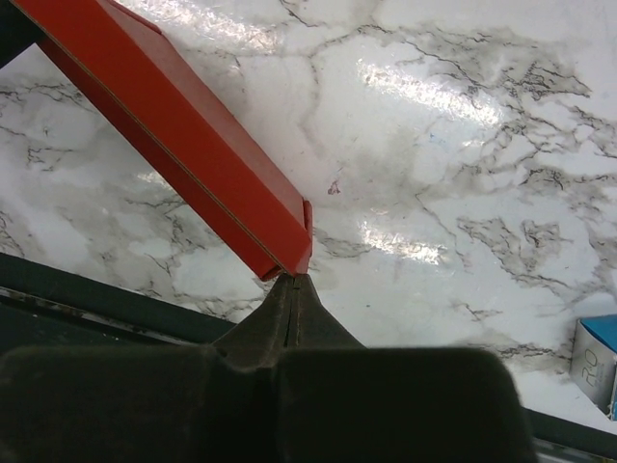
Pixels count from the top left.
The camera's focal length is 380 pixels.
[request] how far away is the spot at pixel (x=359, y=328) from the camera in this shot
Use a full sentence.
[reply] The estimated depth of the spot at pixel (x=359, y=328) from the camera is 10.1 in.
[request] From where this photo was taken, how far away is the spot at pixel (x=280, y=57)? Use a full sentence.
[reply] The camera sees the spot at pixel (x=280, y=57) at a depth of 8.1 in.
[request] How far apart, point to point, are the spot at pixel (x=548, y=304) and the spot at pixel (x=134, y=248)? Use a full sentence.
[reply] A straight line from the spot at pixel (x=548, y=304) to the spot at pixel (x=134, y=248) would be 10.8 in long.
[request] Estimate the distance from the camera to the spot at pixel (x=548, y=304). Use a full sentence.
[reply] From the look of it, the spot at pixel (x=548, y=304) is 9.9 in from the camera.
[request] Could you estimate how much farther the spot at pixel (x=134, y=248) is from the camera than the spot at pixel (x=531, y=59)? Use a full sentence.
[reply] The offset in depth of the spot at pixel (x=134, y=248) relative to the spot at pixel (x=531, y=59) is 1.3 in.
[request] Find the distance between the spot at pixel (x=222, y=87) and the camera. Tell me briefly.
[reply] The depth of the spot at pixel (x=222, y=87) is 8.3 in.
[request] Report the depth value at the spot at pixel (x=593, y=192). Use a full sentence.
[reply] The distance between the lens and the spot at pixel (x=593, y=192) is 9.0 in.
